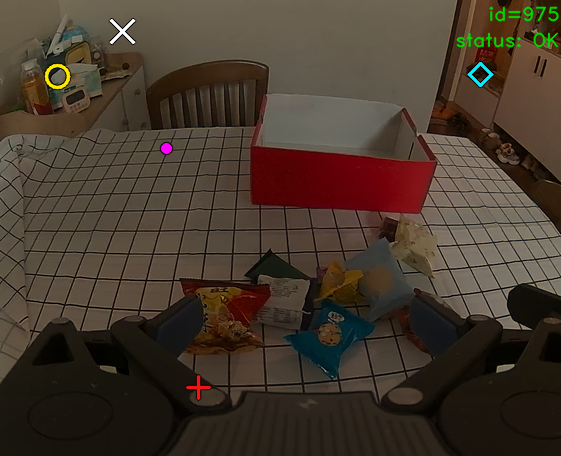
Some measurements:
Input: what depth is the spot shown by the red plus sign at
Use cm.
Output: About 6.5 cm
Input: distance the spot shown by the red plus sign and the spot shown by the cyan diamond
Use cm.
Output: About 335.4 cm
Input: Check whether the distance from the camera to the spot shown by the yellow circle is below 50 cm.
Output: No
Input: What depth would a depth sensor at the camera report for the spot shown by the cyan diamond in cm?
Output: About 247.1 cm
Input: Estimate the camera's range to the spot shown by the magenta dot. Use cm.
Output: About 66.0 cm
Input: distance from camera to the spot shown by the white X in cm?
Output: About 103.4 cm
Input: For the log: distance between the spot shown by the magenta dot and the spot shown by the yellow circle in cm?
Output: About 49.4 cm
